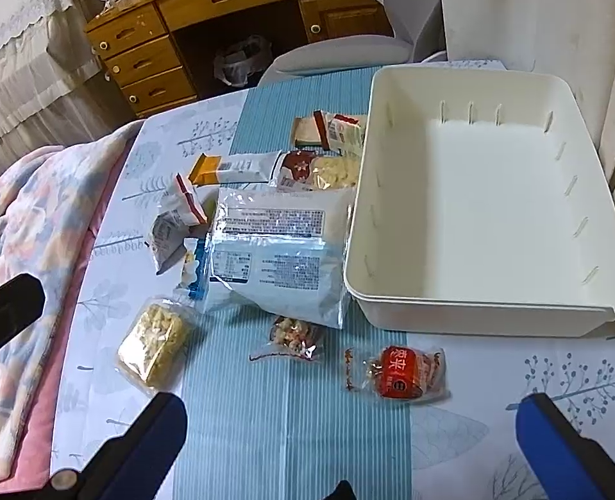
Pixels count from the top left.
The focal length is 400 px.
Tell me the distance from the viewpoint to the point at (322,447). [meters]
about 0.317 meters

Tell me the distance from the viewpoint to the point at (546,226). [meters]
about 0.375 meters

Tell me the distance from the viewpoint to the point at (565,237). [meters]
about 0.362 meters

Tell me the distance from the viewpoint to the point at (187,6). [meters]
about 1.170 meters

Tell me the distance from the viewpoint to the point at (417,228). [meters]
about 0.411 meters

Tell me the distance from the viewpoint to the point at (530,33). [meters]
about 0.444 meters

